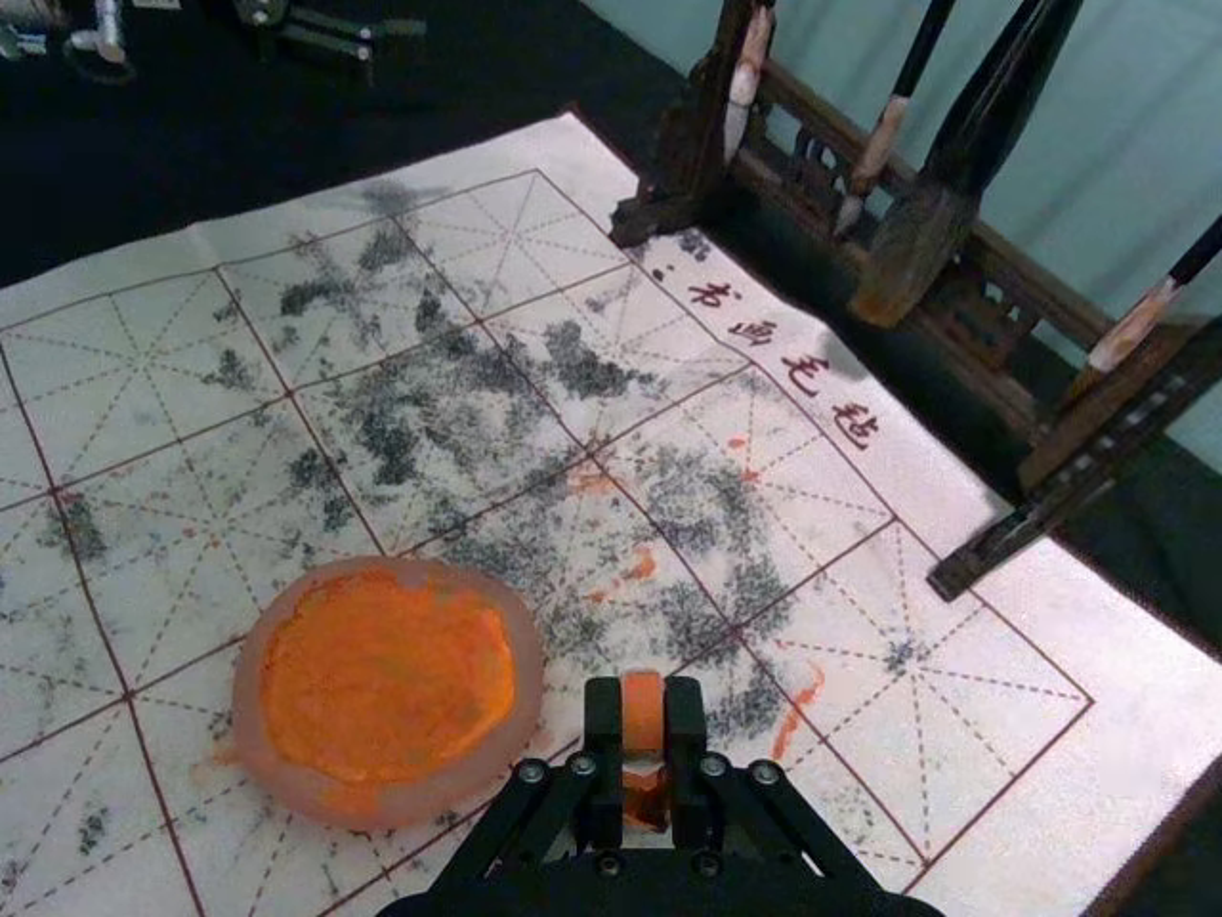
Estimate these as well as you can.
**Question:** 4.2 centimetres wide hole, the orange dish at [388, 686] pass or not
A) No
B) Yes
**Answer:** A

